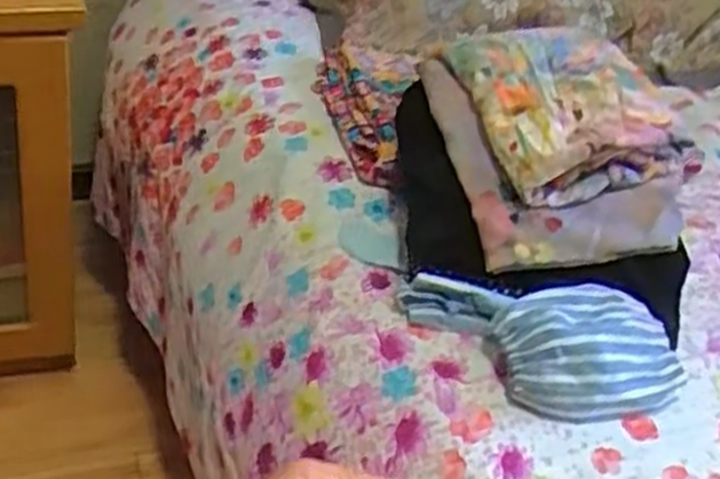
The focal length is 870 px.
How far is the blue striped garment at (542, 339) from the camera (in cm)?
63.9
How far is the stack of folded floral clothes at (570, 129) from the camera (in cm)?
73.3
